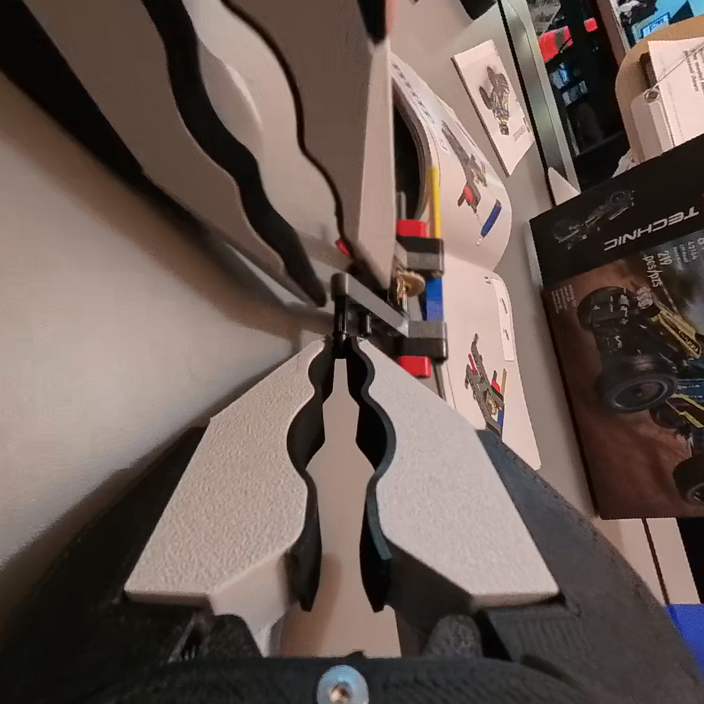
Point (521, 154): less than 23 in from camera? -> yep
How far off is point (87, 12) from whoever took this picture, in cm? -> roughly 10.0 cm
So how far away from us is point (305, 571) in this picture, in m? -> roughly 0.074 m
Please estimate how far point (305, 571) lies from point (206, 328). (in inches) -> roughly 3.2 in
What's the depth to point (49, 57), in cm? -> roughly 10.6 cm
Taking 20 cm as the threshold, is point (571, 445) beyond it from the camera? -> yep
